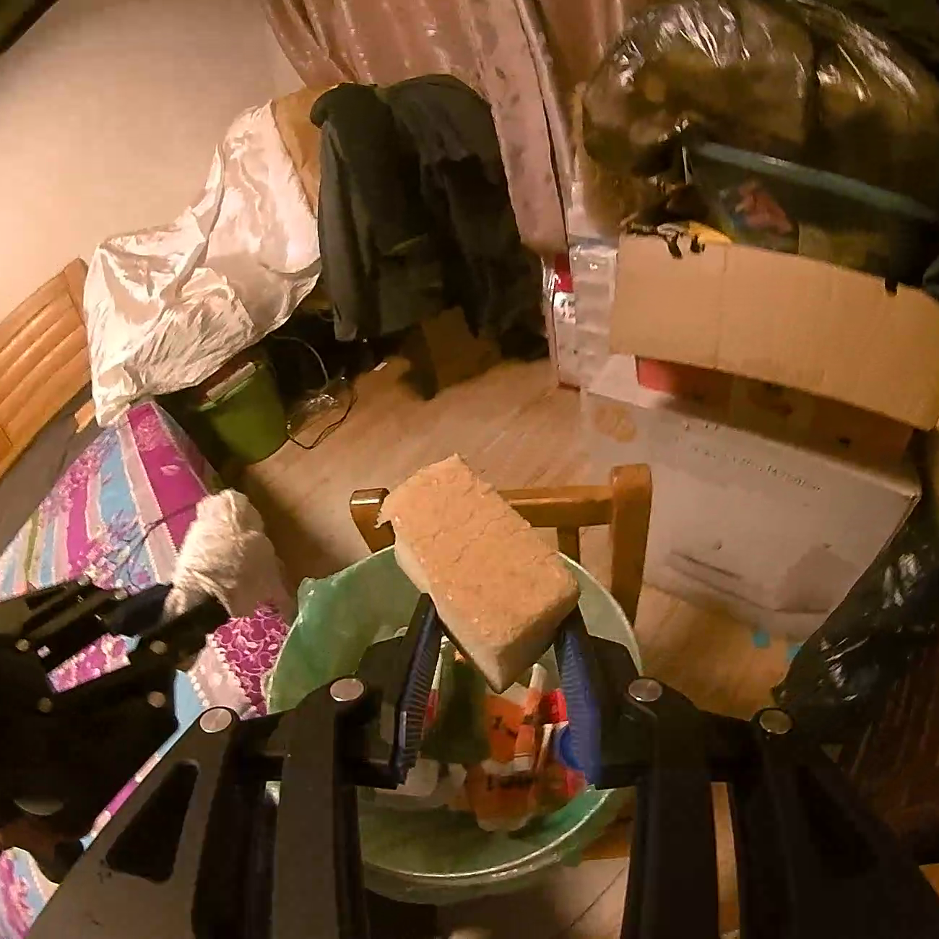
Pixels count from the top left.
will need to grip the tan rectangular sponge at (503, 591), how wide is it
A rough figure will do. Spell it out.
Answer:
three centimetres
Can you estimate how far the cloth at (181, 295) is from the green bucket at (245, 419)? A rough figure will do. Spell it out.
Answer:
forty-nine centimetres
longest dimension the tan rectangular sponge at (503, 591)
A rough figure will do. Spell it out.
Answer:
six centimetres
which is nearer, the green bucket at (245, 419) or the tan rectangular sponge at (503, 591)
Answer:
the tan rectangular sponge
Find the distance between the cloth at (181, 295) and the camera. A rough figure will do. Spell it out.
Answer:
one hundred six centimetres
